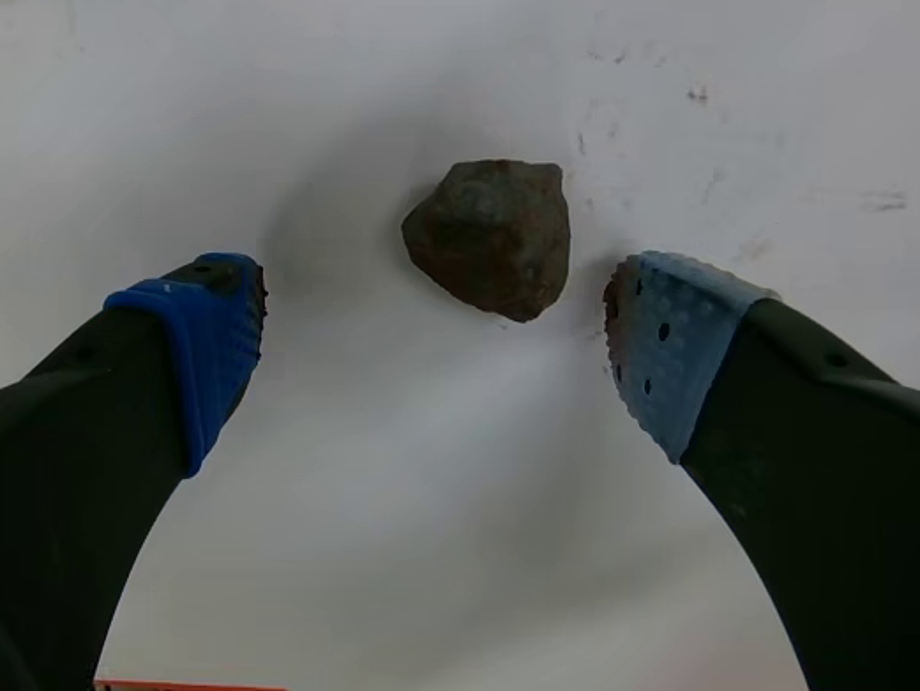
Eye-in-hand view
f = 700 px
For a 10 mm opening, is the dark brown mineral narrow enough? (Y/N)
N
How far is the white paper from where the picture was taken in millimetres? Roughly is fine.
100
